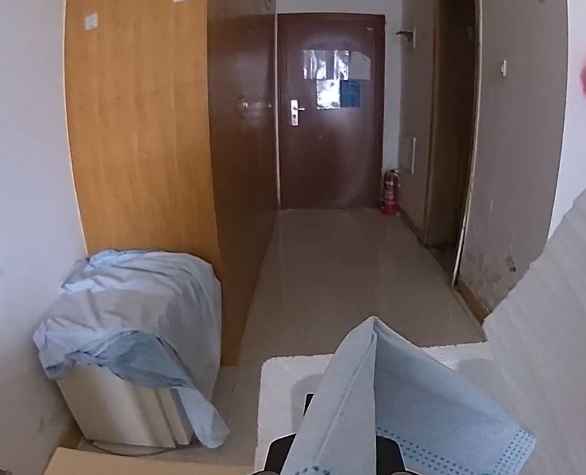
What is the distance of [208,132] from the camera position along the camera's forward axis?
129.4 cm

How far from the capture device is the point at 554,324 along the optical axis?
0.126m

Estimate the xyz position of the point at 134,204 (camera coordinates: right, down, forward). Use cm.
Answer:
(-60.3, -14.5, 138.3)

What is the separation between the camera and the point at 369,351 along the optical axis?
10.3cm

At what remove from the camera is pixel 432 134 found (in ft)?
8.496

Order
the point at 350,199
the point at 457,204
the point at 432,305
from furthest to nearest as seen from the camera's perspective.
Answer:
the point at 350,199 → the point at 457,204 → the point at 432,305

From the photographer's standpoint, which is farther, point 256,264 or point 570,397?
point 256,264

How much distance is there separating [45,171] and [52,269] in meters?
0.348

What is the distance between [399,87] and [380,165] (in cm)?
81.1

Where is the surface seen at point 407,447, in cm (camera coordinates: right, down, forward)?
(3.9, 7.2, 11.4)

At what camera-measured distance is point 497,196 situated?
166.9cm

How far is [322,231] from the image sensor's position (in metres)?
3.219

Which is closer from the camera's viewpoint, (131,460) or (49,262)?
(131,460)

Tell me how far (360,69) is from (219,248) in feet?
8.969

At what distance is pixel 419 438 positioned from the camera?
114 millimetres

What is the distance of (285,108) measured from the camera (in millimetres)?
3574

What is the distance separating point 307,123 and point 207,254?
2507 mm

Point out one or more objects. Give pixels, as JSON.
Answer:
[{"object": "folded blue face mask", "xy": [379, 434]}]
